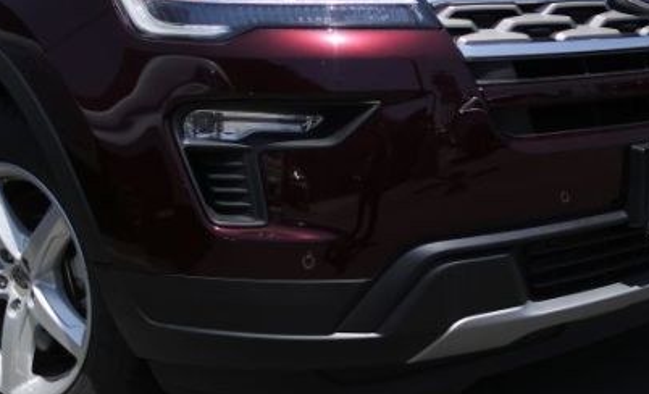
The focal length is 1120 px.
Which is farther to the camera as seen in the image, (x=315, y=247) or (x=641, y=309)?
(x=641, y=309)

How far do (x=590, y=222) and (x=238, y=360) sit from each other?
751 mm

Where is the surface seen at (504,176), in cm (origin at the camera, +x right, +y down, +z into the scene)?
(35, -4, 214)

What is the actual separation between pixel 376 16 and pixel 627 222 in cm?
69

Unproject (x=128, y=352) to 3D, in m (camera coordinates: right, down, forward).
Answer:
(-0.40, 0.32, 2.38)

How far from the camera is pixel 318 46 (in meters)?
2.06

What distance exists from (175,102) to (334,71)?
30 centimetres

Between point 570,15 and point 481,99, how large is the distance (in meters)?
0.34

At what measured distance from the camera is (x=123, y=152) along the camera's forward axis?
84.7 inches

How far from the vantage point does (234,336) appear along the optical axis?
2148mm

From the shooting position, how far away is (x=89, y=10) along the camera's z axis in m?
2.21

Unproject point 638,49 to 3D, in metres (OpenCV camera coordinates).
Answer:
(0.68, -0.32, 2.35)

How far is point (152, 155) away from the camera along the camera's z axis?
6.93 ft

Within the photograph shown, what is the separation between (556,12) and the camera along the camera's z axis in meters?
2.28

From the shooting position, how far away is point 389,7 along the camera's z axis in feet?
6.96

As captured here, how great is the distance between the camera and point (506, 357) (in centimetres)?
229

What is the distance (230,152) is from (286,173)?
4.5 inches

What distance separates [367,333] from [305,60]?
52cm

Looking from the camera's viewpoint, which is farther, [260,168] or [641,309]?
[641,309]

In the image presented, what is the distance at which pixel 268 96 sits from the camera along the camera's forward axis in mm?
2054

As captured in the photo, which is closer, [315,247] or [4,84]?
[315,247]
